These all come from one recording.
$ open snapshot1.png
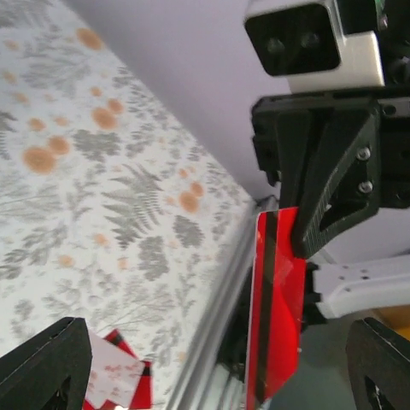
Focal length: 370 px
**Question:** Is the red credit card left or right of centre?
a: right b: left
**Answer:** a

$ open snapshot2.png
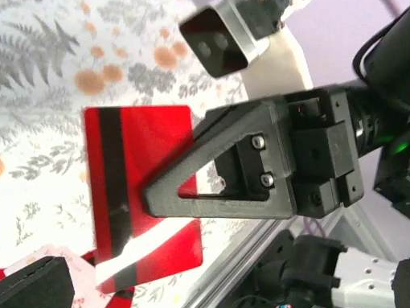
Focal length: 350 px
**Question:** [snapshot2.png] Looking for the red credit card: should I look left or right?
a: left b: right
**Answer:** a

